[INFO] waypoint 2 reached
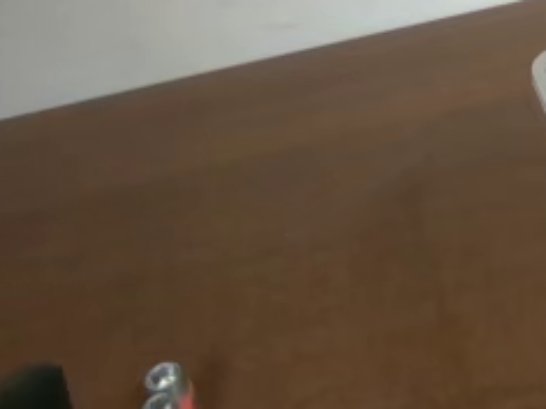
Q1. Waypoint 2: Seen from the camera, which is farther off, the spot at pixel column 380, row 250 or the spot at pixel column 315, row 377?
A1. That would be the spot at pixel column 380, row 250.

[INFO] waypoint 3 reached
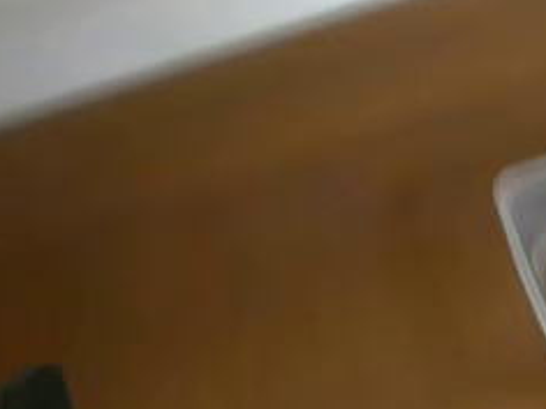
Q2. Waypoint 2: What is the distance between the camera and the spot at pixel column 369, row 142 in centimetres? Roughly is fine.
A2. Around 48 cm.

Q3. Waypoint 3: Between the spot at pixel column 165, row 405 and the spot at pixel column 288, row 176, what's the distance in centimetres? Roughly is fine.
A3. About 22 cm apart.

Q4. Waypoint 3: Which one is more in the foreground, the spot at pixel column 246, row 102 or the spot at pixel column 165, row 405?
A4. Looks like the spot at pixel column 165, row 405.

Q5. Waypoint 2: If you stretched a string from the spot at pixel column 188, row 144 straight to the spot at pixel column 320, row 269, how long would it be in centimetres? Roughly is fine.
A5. roughly 19 cm

